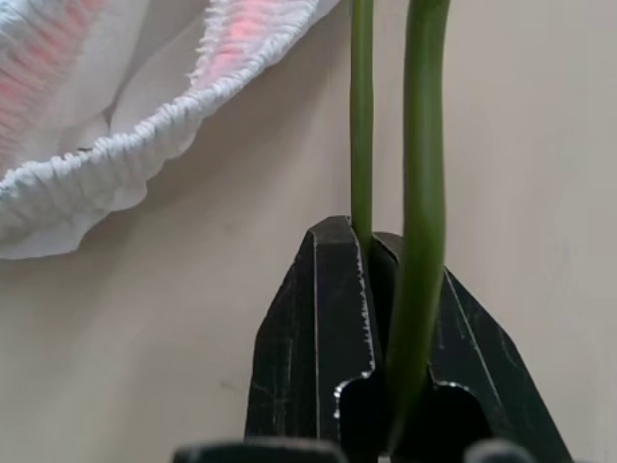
Give me the range from the camera to pixel (x=93, y=90).
1: 6.1 cm
2: 3.3 cm
3: 11.4 cm
Answer: 3
Now determine: pixel (x=137, y=100) or pixel (x=253, y=396), which is farther from the camera?
1: pixel (x=253, y=396)
2: pixel (x=137, y=100)
Answer: 2
what depth is pixel (x=81, y=389) at
1: 19.4 cm
2: 8.8 cm
3: 13.1 cm
Answer: 3
how about pixel (x=366, y=240), is it farther than 4.6 cm from the camera
1: No
2: Yes
Answer: 2
